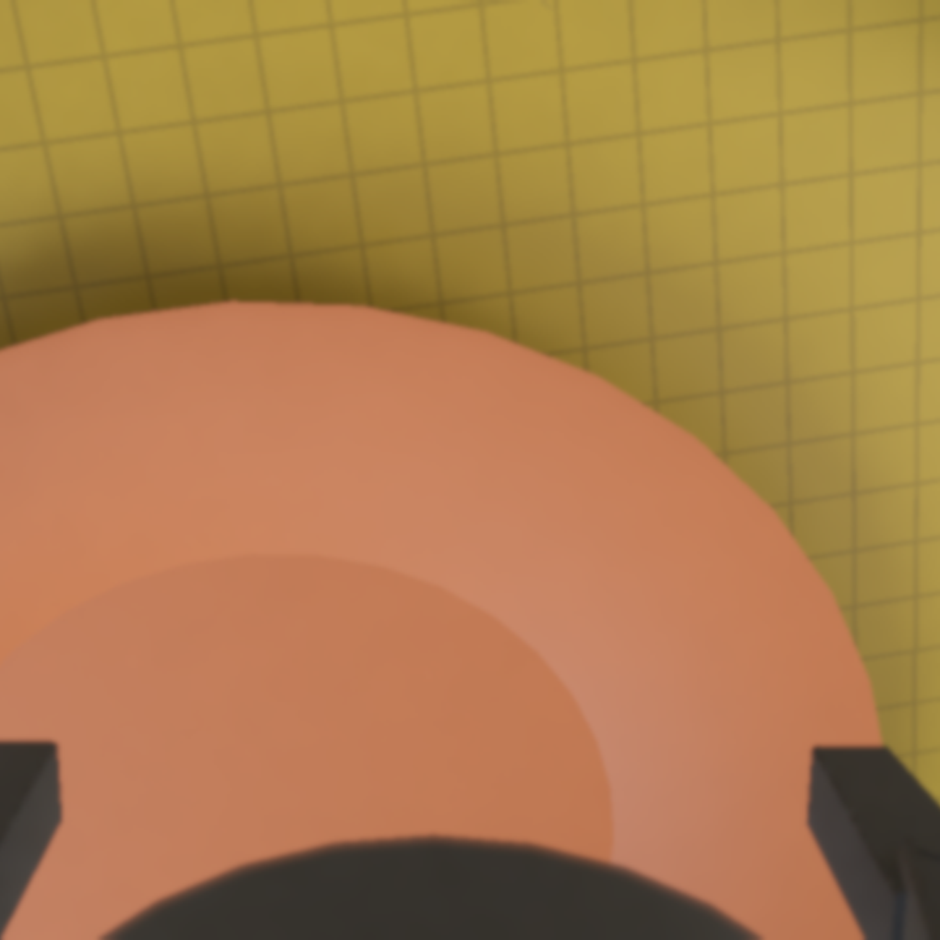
How far would the fingers have to move in a straight line to touch the plate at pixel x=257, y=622?
A) 15.1 cm
B) 3.3 cm
C) 7.1 cm
C) 7.1 cm
How far would the fingers have to move in a straight line to touch the spot at pixel x=531, y=821?
A) 18.6 cm
B) 8.9 cm
B) 8.9 cm
How far would the fingers have to move in a straight line to touch the spot at pixel x=622, y=278?
A) 18.0 cm
B) 9.0 cm
B) 9.0 cm
